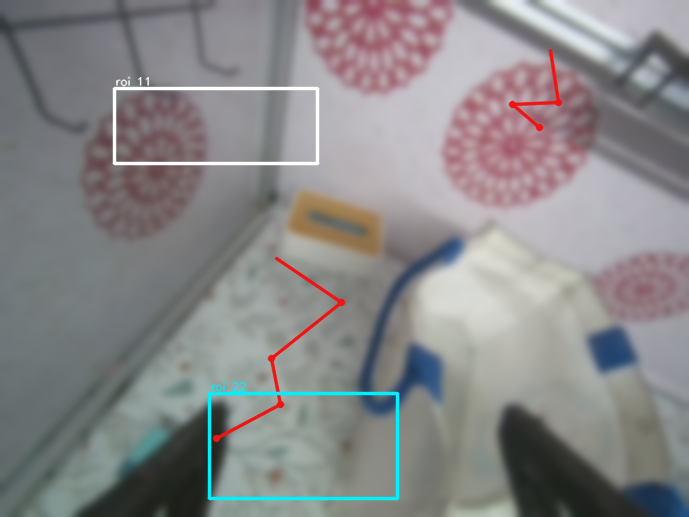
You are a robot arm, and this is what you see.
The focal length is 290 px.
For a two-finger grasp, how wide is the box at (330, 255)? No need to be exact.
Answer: To fit around the box at (330, 255), the fingers should spread 7 inches.
